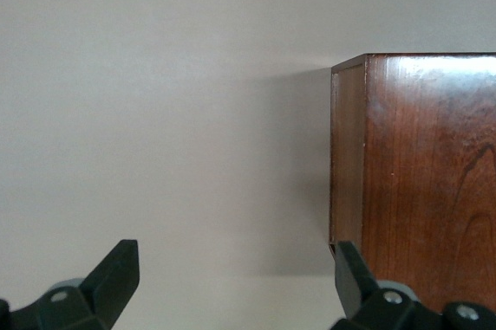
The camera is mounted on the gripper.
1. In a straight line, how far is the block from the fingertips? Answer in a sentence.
The block lies roughly 34.5 centimeters from the fingertips.
